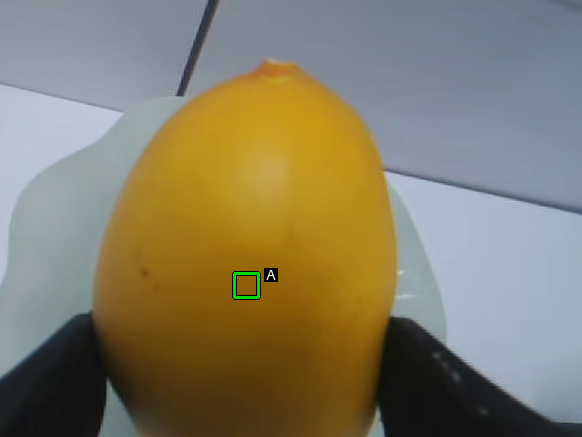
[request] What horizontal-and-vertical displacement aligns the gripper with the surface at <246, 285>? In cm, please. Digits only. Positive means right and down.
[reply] (+0.1, -3.0)
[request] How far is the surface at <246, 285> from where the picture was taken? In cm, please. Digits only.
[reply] 8.8
